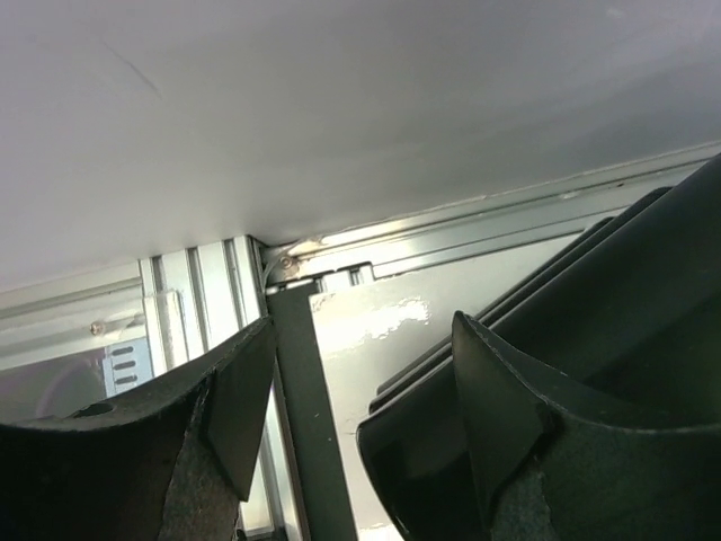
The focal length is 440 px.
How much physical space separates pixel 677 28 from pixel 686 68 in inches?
1.89

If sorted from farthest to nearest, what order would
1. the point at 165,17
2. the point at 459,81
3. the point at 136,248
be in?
the point at 136,248 → the point at 459,81 → the point at 165,17

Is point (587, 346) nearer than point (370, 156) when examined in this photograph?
Yes

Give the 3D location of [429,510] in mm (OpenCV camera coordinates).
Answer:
(19, 73, 134)

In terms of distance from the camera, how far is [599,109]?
0.251 metres

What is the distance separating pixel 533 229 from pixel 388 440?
25.7 centimetres

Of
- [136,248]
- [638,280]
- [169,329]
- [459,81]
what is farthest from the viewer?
[169,329]

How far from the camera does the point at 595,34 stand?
177mm

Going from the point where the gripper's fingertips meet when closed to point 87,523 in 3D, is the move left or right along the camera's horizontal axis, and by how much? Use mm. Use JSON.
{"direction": "left", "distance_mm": 34}

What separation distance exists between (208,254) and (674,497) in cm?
33.7

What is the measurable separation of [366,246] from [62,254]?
0.220m

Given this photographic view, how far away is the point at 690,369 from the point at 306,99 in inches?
6.52

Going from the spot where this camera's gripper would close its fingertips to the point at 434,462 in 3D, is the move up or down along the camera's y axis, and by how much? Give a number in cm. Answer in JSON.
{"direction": "down", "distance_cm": 4.2}

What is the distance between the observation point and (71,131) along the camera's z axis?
0.166m

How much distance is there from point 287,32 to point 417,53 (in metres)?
0.051

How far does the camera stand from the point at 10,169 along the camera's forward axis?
18.3 centimetres

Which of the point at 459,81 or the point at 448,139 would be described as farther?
the point at 448,139

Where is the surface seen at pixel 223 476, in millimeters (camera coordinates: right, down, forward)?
(-32, 45, 97)

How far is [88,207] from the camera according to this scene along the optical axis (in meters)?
0.234

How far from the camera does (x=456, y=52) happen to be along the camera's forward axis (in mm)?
170

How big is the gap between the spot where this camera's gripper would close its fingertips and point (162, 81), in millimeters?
108

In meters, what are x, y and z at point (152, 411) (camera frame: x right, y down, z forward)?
(-0.035, 0.023, 0.071)

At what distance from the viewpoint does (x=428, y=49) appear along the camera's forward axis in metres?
0.164

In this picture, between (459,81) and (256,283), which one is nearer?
(459,81)

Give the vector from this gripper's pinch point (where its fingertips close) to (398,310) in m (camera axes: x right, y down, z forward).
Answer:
(0.025, 0.010, 0.179)

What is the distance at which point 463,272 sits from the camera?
0.328 meters

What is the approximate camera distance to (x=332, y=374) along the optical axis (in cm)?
32.5
